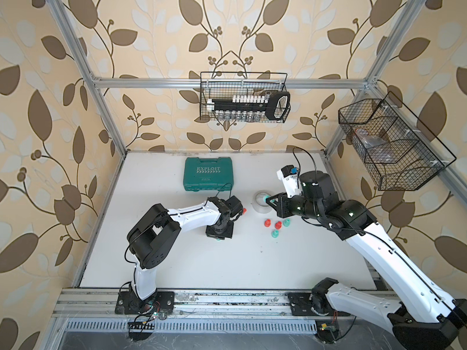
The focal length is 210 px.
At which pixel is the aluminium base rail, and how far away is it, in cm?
(296, 309), 74.5 cm
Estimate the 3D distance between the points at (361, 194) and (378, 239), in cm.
66.8
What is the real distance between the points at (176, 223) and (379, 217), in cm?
87.4
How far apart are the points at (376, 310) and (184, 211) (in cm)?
51.2
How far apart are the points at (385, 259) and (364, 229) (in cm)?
6.2
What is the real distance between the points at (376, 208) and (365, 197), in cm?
8.2
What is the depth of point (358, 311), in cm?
54.8
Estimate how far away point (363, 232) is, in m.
0.443
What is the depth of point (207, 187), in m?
1.038
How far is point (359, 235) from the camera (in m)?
0.444
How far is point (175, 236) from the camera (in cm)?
49.5
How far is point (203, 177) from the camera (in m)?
1.060
